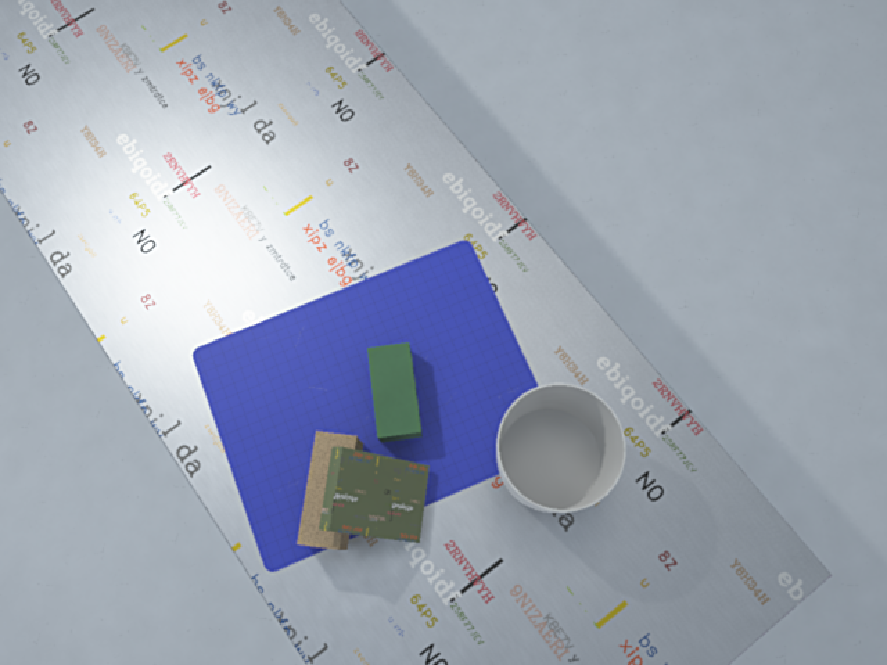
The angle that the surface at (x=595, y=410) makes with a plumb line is 2 deg.
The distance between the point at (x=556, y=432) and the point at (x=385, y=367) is 0.237 m.
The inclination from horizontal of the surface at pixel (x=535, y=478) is 0 deg.
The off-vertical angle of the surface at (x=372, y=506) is 48 deg.
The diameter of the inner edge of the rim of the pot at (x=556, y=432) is 0.142 m.
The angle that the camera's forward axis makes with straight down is 16 deg.
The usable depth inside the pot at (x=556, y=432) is 0.121 m.
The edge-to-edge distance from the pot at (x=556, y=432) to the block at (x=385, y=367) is 0.097 m.
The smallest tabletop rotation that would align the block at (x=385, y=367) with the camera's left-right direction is 82 deg.
